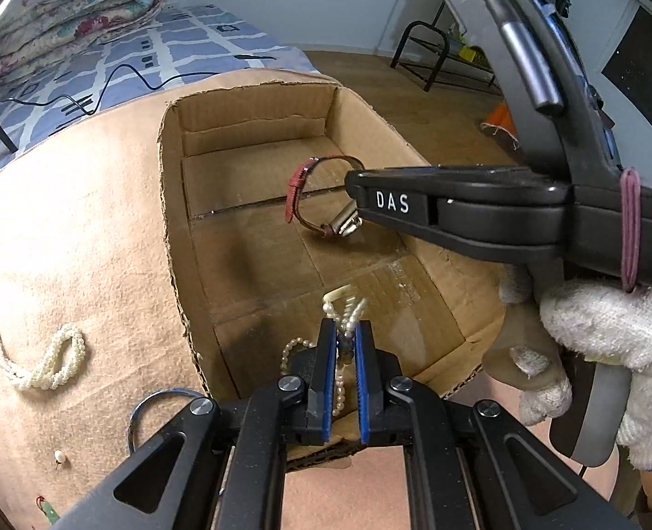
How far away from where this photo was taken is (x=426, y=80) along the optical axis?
4.390 ft

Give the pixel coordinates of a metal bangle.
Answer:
(159,403)

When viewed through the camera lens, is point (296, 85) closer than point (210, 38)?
Yes

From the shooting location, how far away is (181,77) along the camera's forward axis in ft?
1.088

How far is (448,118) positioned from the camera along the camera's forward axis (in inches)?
46.63

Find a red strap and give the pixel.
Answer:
[297,191]

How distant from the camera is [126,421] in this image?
4.63 inches

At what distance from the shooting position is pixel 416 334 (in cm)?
18.1

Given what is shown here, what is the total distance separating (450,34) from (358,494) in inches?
80.81

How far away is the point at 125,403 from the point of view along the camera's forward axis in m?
0.123

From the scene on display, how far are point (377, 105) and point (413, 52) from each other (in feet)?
3.619

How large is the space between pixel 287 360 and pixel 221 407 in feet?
0.271

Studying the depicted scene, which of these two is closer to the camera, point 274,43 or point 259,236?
point 259,236

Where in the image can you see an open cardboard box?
[173,224]

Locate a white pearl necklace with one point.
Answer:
[343,309]

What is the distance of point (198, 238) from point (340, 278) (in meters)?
0.104

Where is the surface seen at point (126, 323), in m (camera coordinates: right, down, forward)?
(-0.130, 0.039, 0.149)

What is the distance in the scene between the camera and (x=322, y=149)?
0.265m

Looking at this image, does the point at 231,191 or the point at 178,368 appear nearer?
the point at 178,368

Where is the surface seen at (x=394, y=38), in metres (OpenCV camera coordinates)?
(0.452, -1.578, 1.475)

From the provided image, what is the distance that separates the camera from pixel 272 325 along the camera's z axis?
0.167 m
